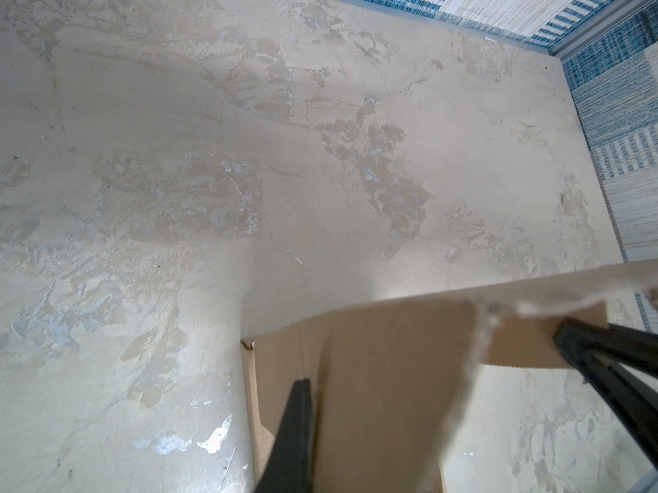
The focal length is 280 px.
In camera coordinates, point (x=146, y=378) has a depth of 8.5 inches.
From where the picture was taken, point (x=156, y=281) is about 9.0 inches away.
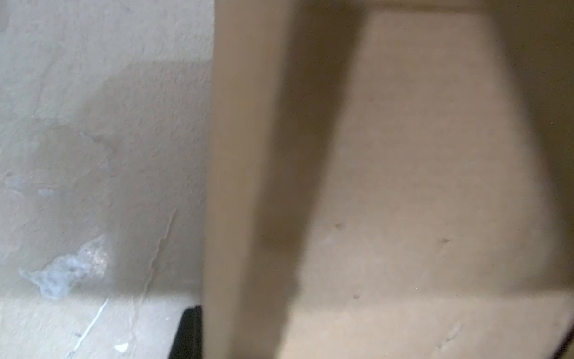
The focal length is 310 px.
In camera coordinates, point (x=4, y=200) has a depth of 3.3 inches.
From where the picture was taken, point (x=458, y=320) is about 5.4 inches away.
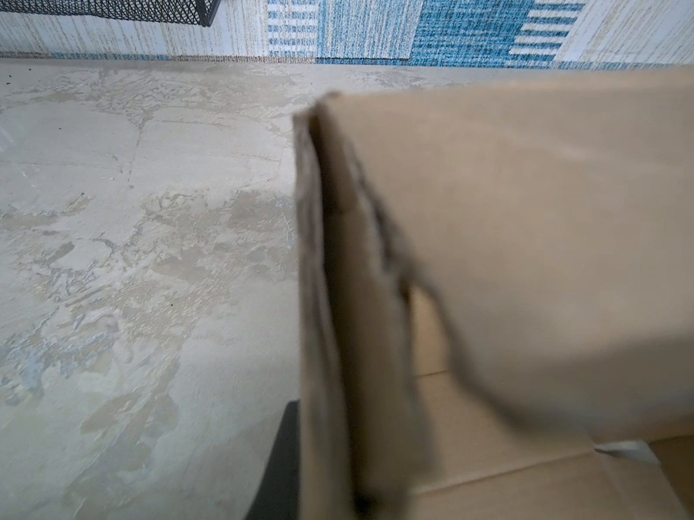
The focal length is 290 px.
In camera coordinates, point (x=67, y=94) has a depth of 10.8 inches.
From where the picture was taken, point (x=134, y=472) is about 5.2 inches away.
